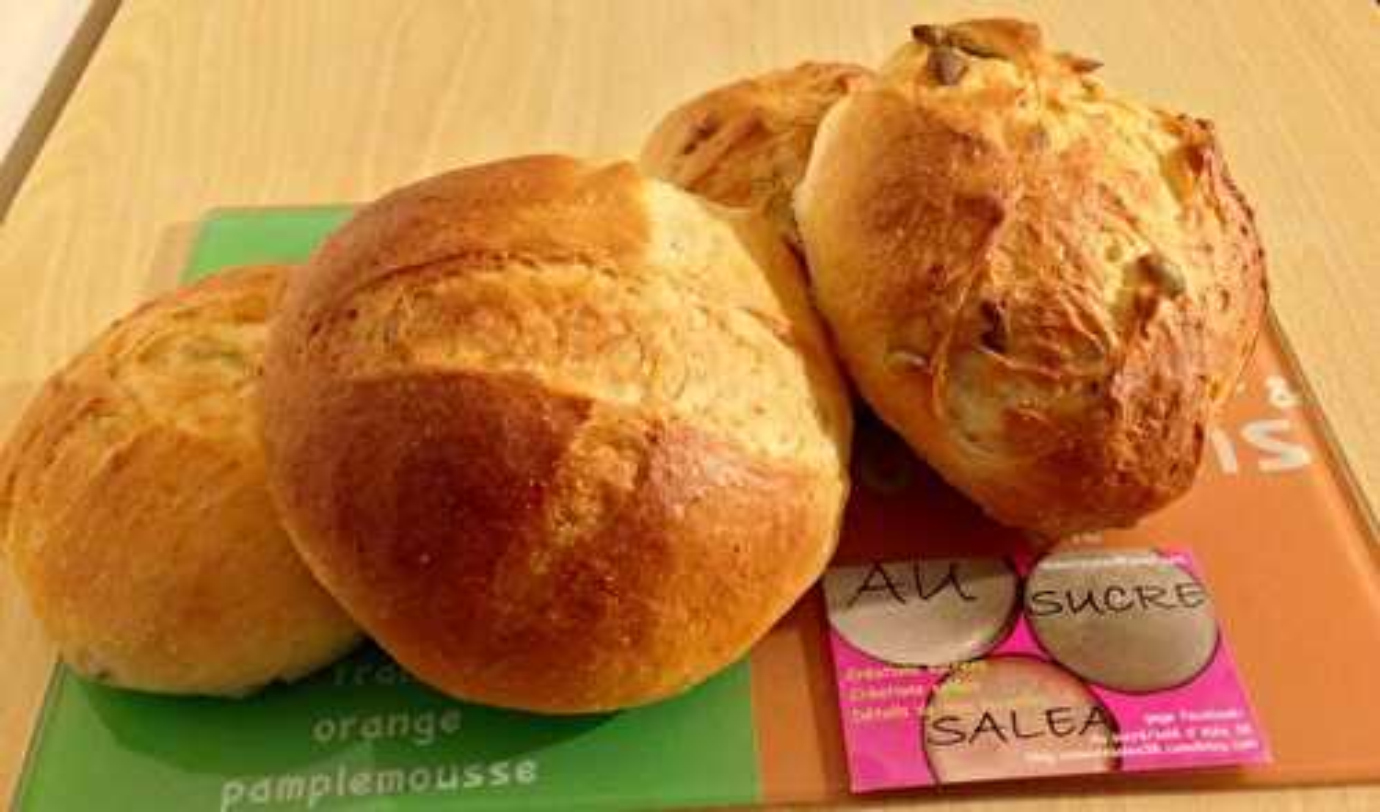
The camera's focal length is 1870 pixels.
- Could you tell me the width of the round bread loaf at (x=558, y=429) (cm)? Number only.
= 11.9
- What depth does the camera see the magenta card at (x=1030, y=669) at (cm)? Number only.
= 40.0
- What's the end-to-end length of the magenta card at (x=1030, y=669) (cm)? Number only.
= 8.5
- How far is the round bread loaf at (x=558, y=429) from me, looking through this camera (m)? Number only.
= 0.366
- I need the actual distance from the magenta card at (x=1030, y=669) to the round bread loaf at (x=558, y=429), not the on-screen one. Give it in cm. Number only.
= 11.7
